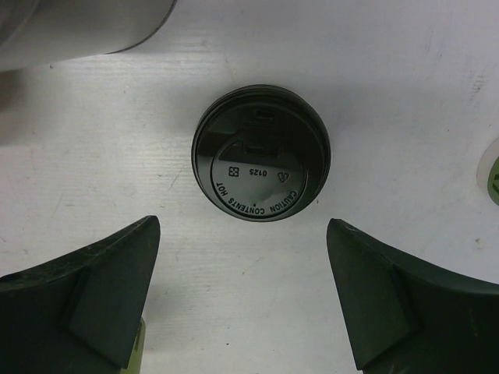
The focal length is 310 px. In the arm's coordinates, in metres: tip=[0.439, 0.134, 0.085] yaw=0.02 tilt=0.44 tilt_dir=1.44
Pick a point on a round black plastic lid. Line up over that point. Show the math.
Round black plastic lid: at (261, 156)
Where the gripper would land: (237, 184)
Error right in the picture: about 0.014 m
Error up in the picture: about 0.019 m
Picture right, in the arm's axes = (cos(yaw), sin(yaw)) = (cos(0.02), sin(0.02)) = (1.000, 0.020)
Picture up, in the arm's axes = (-sin(yaw), cos(yaw)) = (-0.020, 1.000)
Move = error right * picture right + error up * picture up = 0.014 * (1.000, 0.020) + 0.019 * (-0.020, 1.000) = (0.014, 0.019) m
Target = tip + move = (0.439, 0.134) + (0.014, 0.019) = (0.453, 0.153) m
Distance to move = sqrt(0.014^2 + 0.019^2) = 0.024 m
Lined up before the move (within 0.02 m)? 0.024 >= 0.02, so no
